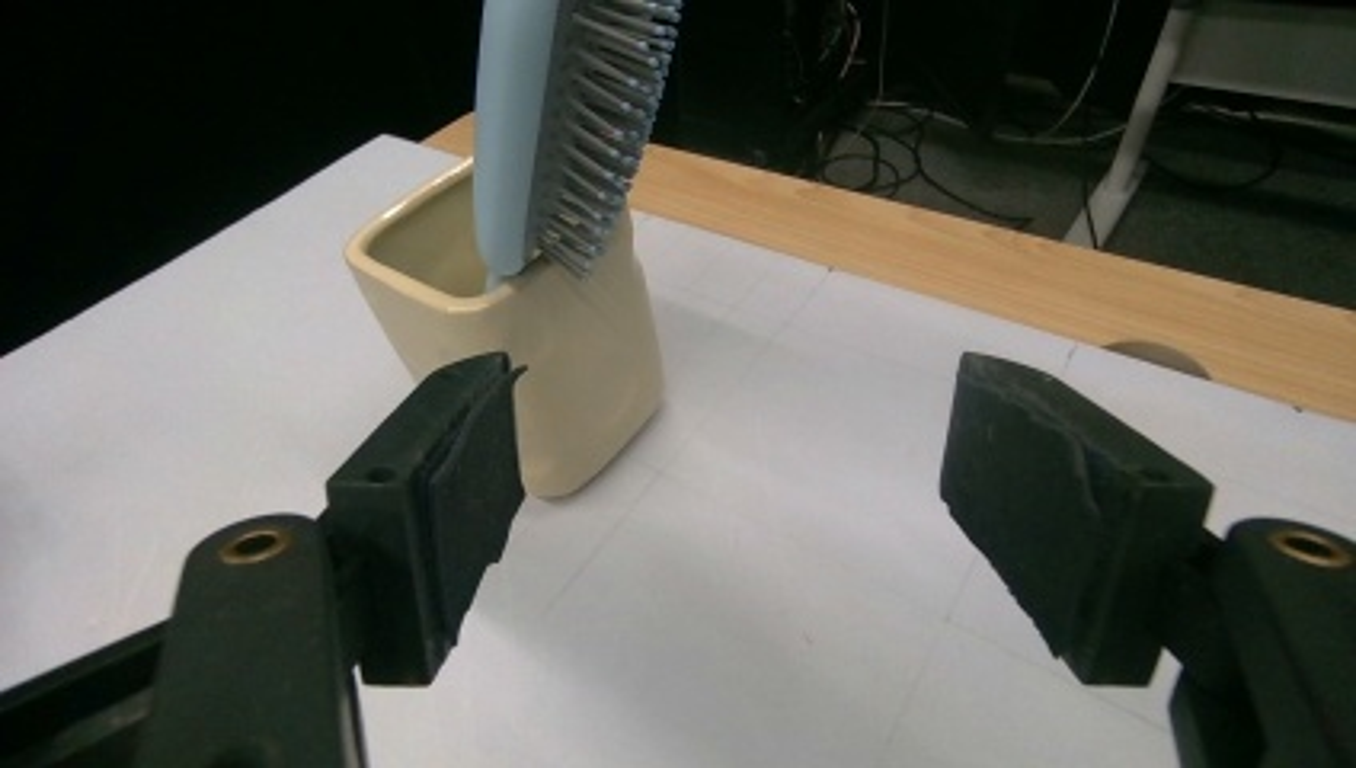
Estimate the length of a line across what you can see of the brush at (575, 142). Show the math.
Physical size ≈ 4.1 cm
Opposite edges: (478, 142), (644, 142)
Size in the image = 644 - 478 = 166 px
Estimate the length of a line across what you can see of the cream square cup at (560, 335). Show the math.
Physical size ≈ 12.5 cm
Opposite edges: (417, 192), (646, 420)
Size in the image = √((646 - 417)² + (420 - 192)²) = 323 px
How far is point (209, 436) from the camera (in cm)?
34.0
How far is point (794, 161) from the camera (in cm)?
161.9
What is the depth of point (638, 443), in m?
0.300
